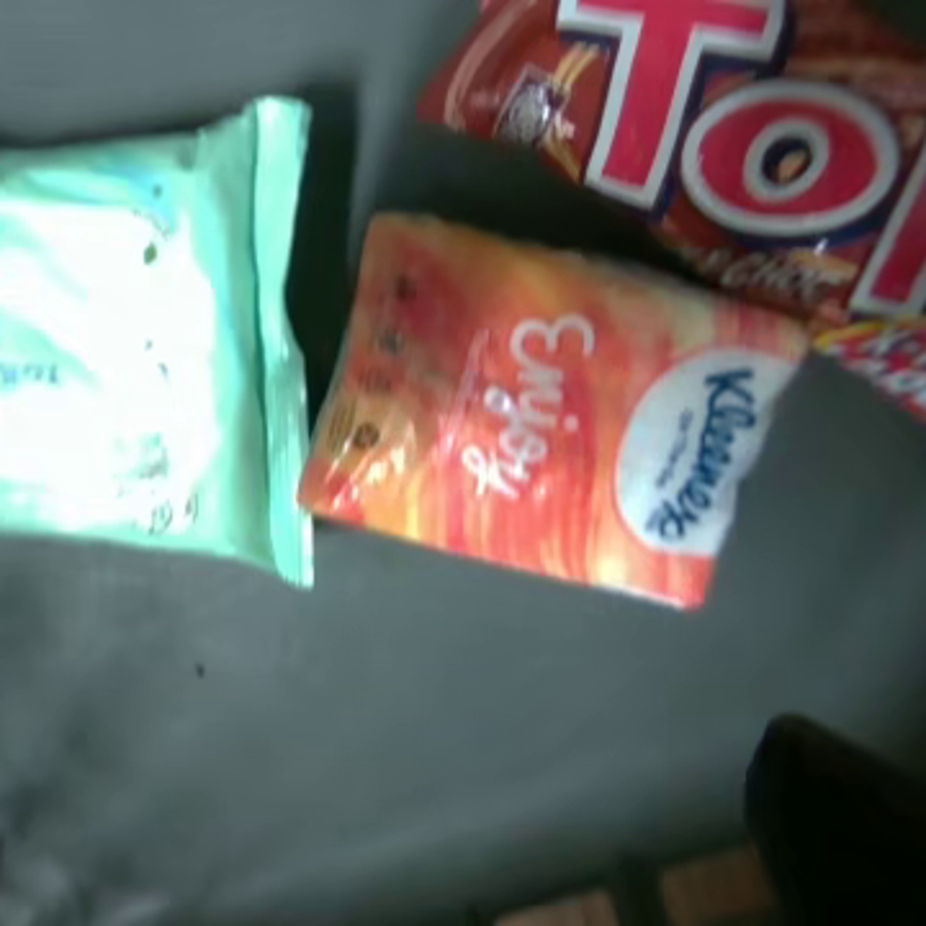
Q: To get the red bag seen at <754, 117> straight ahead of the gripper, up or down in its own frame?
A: Up
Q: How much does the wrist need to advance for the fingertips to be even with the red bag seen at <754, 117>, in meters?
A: 0.068 m
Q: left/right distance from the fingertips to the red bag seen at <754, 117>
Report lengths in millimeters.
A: Right by 65 mm
